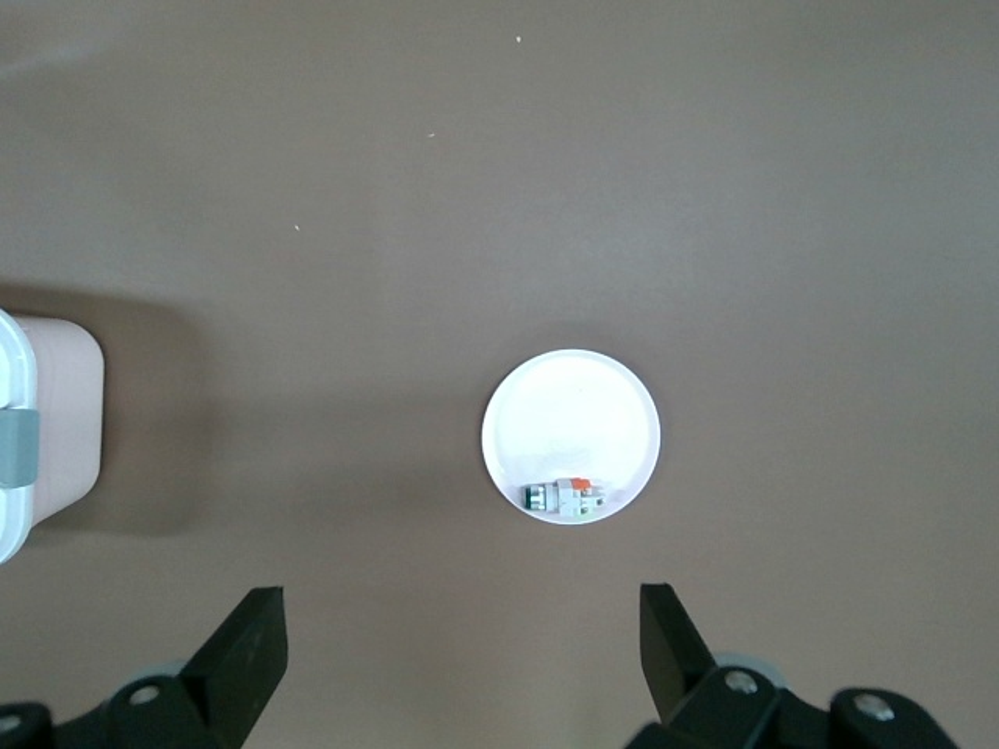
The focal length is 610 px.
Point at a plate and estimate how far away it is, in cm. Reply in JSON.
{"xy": [570, 414], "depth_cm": 64.1}
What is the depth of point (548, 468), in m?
0.65
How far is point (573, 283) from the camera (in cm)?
62.9
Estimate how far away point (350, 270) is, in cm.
62.9
